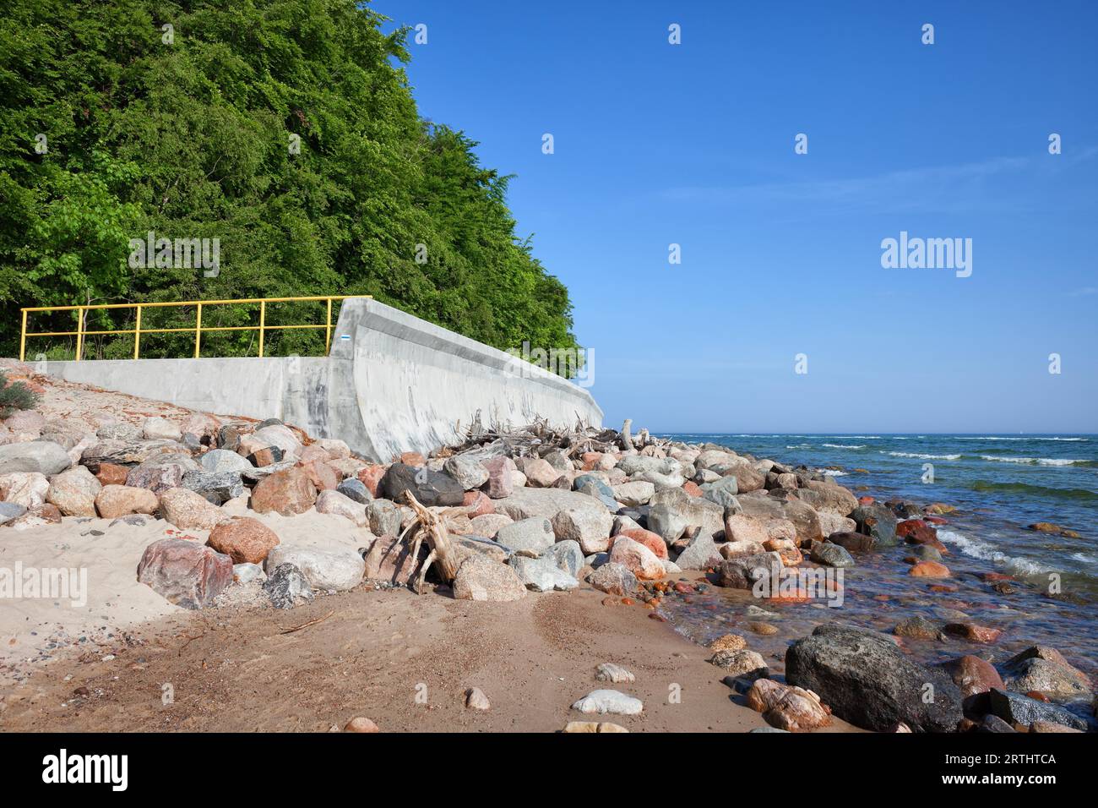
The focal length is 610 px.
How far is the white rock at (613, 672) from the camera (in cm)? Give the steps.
Endpoints: (595, 670), (635, 678)
Physical size ~ 28.3 cm
Size in the image = sqrt((635 - 595)**2 + (678 - 670)**2) = 41 px
Distance from the camera = focal length * physical size / size in the image = 610 * 28.3 / 41 = 421.0 cm
